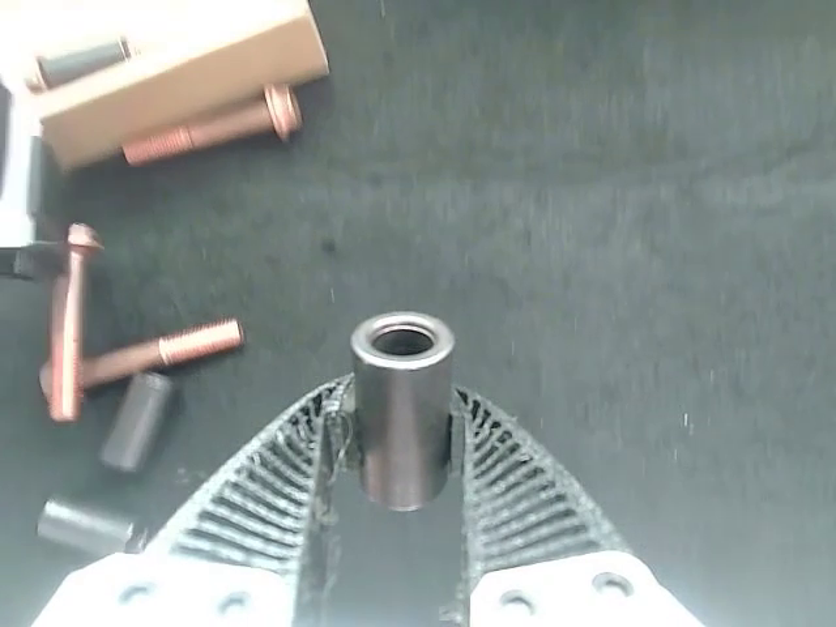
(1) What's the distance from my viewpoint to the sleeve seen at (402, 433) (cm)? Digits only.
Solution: 11.5
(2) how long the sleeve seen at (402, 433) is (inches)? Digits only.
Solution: 1.6
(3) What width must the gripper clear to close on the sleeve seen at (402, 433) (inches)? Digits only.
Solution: 0.7
